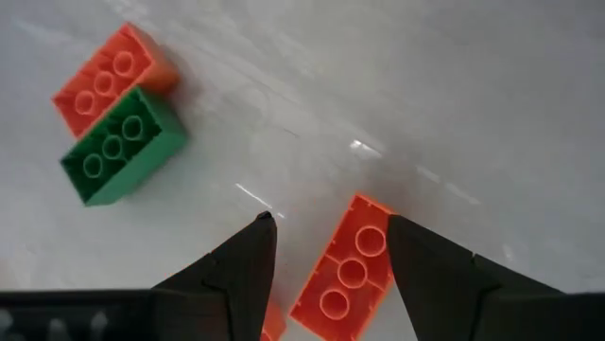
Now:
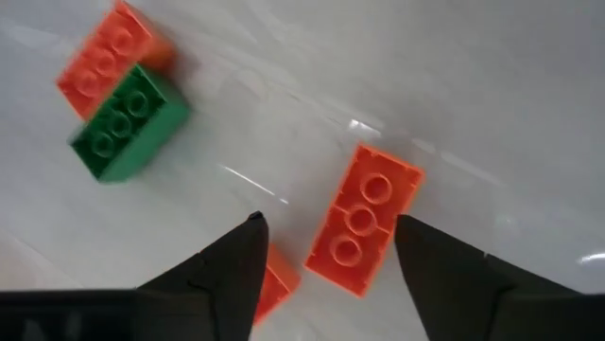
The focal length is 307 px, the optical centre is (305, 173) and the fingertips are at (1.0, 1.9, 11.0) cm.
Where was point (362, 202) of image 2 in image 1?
[354, 253]
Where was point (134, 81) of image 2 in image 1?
[132, 105]
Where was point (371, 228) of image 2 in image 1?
[361, 281]
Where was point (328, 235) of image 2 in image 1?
[316, 284]
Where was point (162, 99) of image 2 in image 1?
[158, 127]
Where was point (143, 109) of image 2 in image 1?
[137, 133]
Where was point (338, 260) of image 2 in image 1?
[325, 311]
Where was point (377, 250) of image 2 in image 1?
[367, 306]
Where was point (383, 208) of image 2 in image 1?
[375, 261]
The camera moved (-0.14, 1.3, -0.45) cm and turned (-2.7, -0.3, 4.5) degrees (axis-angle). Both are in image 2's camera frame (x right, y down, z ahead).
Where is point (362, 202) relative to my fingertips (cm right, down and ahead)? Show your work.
In image 1: (354, 253)
Lens distortion: small
Without the rotation = (354, 253) rotated by (2.7, 0.3, -4.5) degrees = (361, 234)
Parallax in y = 234 - 202 = 32 px
Pixels from centre = 234 - 173 = 61 px
Depth = (focal length × move down - pixels from centre × move ahead) / parallax = (307 × 1.3 - 61 × (-0.45)) / 32 = (399.1 - (-27.45)) / 32 = 426.55 / 32 = 13.3 cm
Right of the camera = (x - centre x) × depth / focal length = (362 - 305) × 13.3 / 307 = 2.5 cm
Down from the camera = (y - centre y) × depth / focal length = (202 - 173) × 13.3 / 307 = 1.3 cm
From the fingertips = (right, down, depth) - fingertips = (2.5, 1.3, 13.3) - (1.0, 1.9, 11.0) = (1.5, -0.6, 2.3) cm
Between the fingers? no
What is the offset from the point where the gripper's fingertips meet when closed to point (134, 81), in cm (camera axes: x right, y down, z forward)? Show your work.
In image 1: (132, 105)
Lens distortion: small
Without the rotation = (132, 105) rotated by (2.7, 0.3, -4.5) degrees = (127, 104)
Parallax in y = 104 - 81 = 23 px
Pixels from centre = 104 - 173 = -69 px
Depth = (focal length × move down - pixels from centre × move ahead) / parallax = (307 × 1.3 - (-69) × (-0.45)) / 23 = (399.1 - 31.05) / 23 = 368.05 / 23 = 16.0 cm
Right of the camera = (x - centre x) × depth / focal length = (134 - 305) × 16.0 / 307 = -8.9 cm
Down from the camera = (y - centre y) × depth / focal length = (81 - 173) × 16.0 / 307 = -4.8 cm
From the fingertips = (right, down, depth) - fingertips = (-8.9, -4.8, 16.0) - (1.0, 1.9, 11.0) = (-9.9, -6.7, 5.0) cm
Between the fingers? no
